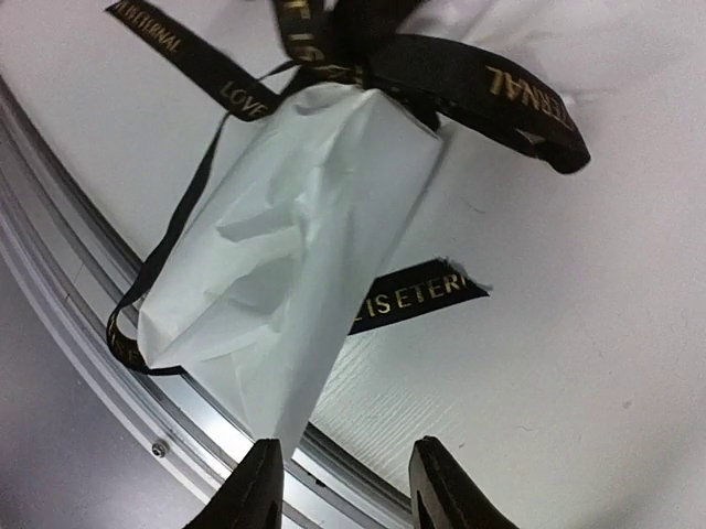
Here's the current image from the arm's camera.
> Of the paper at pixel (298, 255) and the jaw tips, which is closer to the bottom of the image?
the jaw tips
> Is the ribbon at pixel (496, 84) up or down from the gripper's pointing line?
up
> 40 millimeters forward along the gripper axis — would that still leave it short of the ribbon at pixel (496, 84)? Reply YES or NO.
YES
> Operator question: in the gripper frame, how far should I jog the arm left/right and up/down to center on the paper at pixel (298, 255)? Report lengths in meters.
0.017 meters left, 0.035 meters up
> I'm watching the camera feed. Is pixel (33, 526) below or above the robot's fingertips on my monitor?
below
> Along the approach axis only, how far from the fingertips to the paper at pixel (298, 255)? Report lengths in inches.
2.0 inches
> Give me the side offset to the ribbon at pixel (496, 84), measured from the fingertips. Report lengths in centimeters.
5.8 centimeters right
